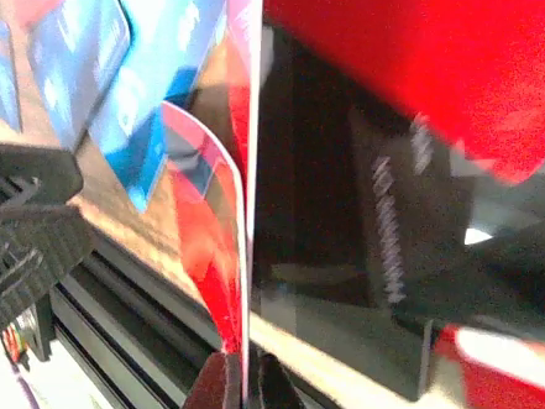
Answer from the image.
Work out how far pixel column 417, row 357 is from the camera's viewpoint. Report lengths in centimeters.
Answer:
9.7 cm
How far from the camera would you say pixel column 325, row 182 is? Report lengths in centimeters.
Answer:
10.2 cm
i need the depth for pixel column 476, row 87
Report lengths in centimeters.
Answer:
7.5 cm
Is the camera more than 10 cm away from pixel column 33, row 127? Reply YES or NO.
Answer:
YES
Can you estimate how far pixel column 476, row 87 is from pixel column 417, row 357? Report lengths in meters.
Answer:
0.053 m
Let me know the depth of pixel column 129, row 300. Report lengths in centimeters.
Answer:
21.0 cm
